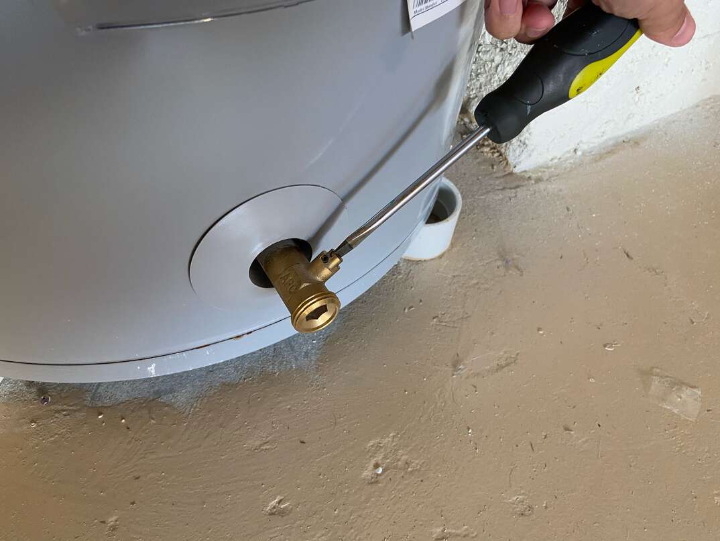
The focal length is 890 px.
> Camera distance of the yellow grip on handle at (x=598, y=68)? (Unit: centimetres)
Approximately 42.1cm.
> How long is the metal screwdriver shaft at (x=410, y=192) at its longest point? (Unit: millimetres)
Approximately 96mm.
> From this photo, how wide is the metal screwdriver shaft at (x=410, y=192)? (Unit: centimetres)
Approximately 0.5cm.
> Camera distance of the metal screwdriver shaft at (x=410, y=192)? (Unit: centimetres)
Approximately 43.3cm.
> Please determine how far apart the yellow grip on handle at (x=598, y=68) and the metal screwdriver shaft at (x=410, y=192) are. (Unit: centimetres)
Approximately 10.6cm.
